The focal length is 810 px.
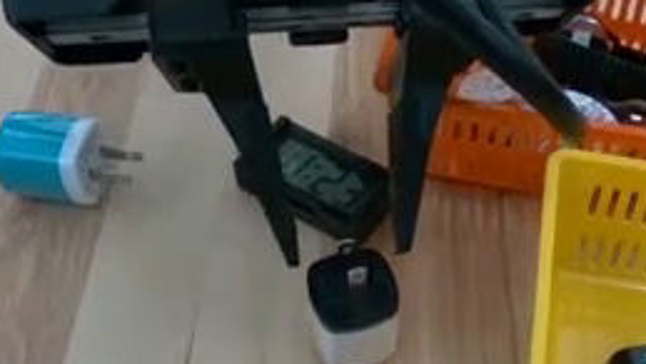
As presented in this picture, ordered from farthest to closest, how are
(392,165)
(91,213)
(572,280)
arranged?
1. (91,213)
2. (572,280)
3. (392,165)

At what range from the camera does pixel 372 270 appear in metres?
0.280

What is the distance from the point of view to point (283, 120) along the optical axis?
1.195ft

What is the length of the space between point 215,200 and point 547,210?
0.145 m

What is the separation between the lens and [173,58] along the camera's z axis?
0.849 ft

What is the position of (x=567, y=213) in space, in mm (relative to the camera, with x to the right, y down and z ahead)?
(94, 12, 301)

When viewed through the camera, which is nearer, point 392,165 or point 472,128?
point 392,165

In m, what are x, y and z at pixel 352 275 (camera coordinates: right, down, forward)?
(0.011, 0.032, 0.278)

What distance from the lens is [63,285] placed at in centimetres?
32.9

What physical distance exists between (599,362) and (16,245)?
231 millimetres

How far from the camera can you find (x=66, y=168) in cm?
33.7

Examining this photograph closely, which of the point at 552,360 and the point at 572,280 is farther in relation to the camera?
the point at 572,280

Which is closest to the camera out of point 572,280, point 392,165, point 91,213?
point 392,165

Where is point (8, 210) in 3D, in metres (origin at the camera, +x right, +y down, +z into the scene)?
(-0.123, 0.013, 0.356)

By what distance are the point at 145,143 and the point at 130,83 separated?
1.59 inches

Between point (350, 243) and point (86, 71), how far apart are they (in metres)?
0.175

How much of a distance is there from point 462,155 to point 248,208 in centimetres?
9.2

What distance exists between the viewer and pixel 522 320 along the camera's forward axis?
12.09 inches

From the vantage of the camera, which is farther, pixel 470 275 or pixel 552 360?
pixel 470 275

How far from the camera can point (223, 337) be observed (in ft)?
1.014

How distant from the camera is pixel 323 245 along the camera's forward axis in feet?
1.098

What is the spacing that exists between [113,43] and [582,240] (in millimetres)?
182

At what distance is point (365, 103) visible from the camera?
1.289 feet
